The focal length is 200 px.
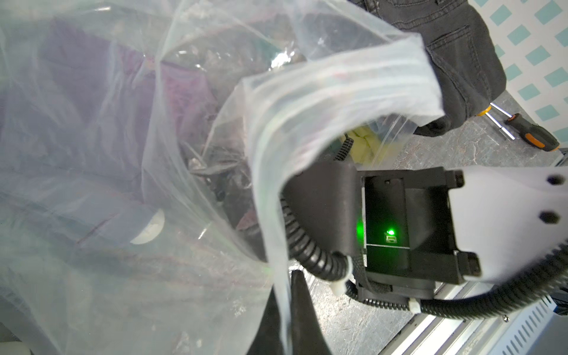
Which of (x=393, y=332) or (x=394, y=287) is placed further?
(x=393, y=332)

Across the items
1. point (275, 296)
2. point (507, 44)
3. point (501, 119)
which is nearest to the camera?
point (275, 296)

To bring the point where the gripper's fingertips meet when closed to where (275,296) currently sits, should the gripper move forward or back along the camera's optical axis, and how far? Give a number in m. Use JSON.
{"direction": "back", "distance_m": 0.019}

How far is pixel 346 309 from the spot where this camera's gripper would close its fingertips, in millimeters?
246

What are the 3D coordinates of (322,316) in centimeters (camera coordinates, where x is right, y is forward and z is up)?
(5.0, 27.8, -18.8)

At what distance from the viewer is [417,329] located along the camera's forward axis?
0.962ft

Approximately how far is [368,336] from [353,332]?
2.3cm

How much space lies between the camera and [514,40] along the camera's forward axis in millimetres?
476

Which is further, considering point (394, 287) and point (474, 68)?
point (474, 68)

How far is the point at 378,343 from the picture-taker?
279 millimetres

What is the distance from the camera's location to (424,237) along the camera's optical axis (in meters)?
0.13

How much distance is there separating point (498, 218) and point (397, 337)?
27.5 cm

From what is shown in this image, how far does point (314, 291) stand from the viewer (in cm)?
28.5

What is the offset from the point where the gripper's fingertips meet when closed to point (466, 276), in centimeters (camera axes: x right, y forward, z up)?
(9.9, 1.4, -0.3)

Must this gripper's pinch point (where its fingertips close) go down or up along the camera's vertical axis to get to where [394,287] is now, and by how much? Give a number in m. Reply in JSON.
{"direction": "down", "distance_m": 0.023}

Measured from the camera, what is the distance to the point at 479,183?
0.368 feet

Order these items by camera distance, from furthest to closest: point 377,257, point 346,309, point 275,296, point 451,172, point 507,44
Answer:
point 507,44
point 346,309
point 377,257
point 451,172
point 275,296

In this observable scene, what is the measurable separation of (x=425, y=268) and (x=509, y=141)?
1.649 feet

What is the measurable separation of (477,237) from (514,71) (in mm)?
664

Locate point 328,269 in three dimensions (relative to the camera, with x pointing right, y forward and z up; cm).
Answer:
(1.7, 8.1, -3.7)

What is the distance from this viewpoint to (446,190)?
12.5 cm

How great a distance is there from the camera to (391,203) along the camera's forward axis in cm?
14.5

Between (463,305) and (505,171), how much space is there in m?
0.07

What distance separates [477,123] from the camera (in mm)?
422

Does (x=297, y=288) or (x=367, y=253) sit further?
(x=367, y=253)

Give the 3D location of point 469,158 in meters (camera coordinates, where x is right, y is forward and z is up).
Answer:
(0.364, 0.393, 0.027)

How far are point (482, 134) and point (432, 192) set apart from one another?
0.43 m
